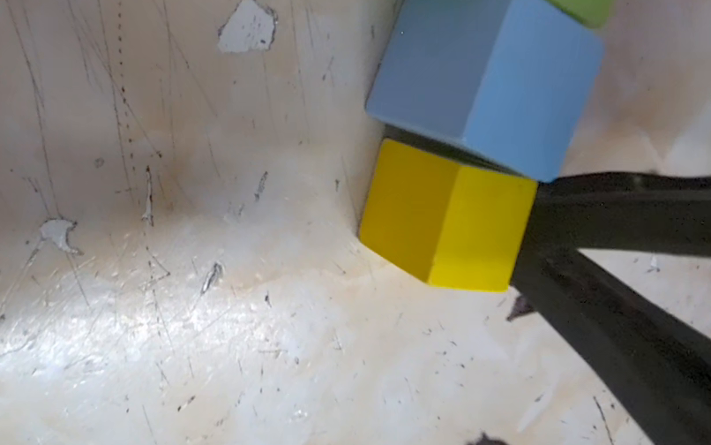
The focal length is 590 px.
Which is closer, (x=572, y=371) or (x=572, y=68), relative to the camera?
(x=572, y=68)

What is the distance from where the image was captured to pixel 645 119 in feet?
0.68

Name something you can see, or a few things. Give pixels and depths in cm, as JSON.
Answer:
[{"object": "small yellow cube", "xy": [448, 223], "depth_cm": 13.6}]

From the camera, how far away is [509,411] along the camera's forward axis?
212 millimetres

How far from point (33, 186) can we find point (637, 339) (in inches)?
5.12

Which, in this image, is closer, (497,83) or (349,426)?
(497,83)

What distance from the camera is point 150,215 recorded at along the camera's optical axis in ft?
0.38

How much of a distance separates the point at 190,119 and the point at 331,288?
5.7cm

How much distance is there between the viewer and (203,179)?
12.2cm

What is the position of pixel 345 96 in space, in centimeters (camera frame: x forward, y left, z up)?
(13.8, 0.3, 2.7)

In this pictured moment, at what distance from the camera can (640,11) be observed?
0.19 m

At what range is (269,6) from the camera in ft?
0.39

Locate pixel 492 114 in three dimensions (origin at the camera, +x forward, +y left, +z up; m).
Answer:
(0.124, -0.025, 0.020)

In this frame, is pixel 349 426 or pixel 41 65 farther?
pixel 349 426

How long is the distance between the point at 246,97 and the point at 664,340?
10.3 cm

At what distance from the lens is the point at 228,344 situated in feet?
0.46

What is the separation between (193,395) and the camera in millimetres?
137

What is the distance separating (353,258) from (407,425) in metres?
0.06
